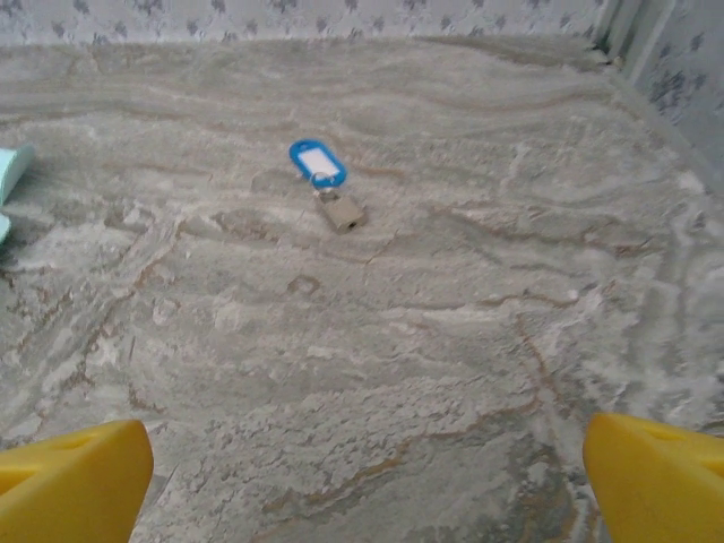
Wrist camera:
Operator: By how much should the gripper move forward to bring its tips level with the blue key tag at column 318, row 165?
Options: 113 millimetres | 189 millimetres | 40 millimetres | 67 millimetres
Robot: 189 millimetres
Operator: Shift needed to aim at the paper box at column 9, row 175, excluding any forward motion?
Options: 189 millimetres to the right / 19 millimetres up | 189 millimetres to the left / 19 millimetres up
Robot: 189 millimetres to the left / 19 millimetres up
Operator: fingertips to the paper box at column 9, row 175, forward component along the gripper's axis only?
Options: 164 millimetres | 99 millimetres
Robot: 164 millimetres
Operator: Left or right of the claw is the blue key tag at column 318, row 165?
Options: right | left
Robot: left
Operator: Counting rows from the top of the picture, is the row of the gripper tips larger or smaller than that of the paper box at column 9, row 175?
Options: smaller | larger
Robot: larger
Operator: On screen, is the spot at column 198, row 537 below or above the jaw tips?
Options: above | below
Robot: below
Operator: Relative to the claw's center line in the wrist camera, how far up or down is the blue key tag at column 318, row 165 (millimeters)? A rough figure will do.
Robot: 18 millimetres up
